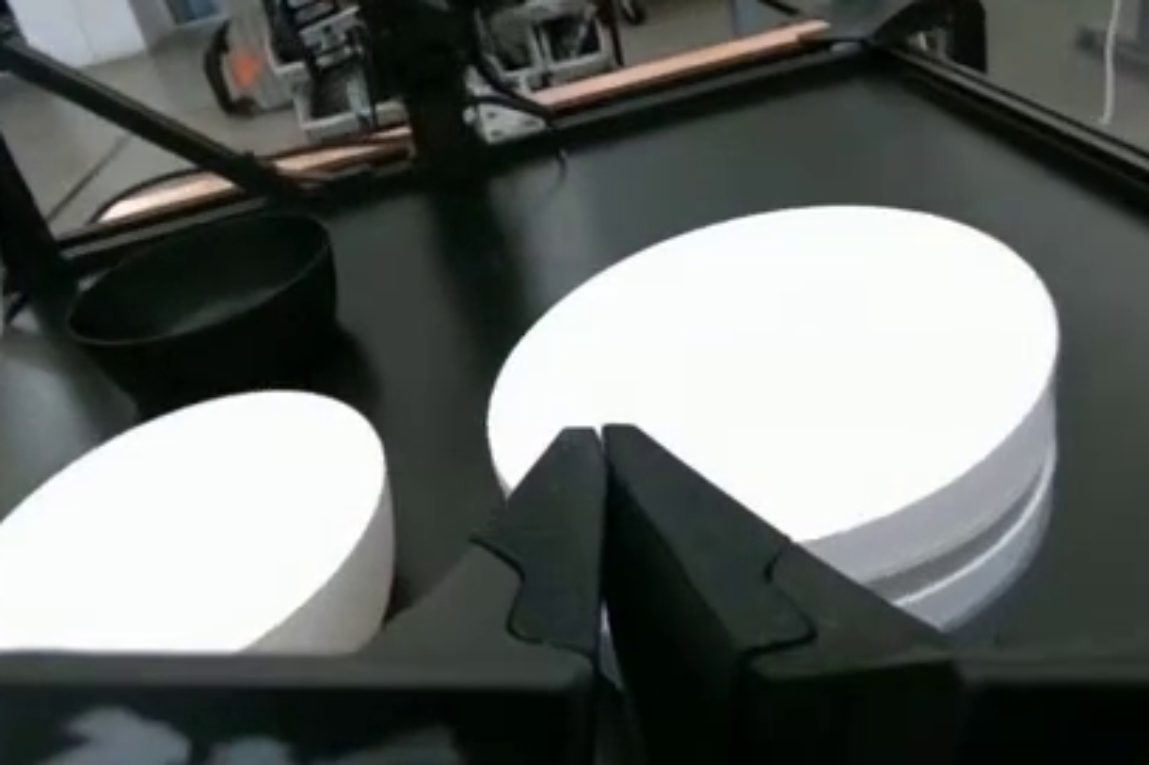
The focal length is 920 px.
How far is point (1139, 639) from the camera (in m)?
0.27
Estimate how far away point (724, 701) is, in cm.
6.2
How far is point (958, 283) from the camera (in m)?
0.26
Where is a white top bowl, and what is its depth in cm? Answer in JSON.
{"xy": [199, 543], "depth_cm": 39.4}
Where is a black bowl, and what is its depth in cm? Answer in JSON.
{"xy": [179, 289], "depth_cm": 60.4}
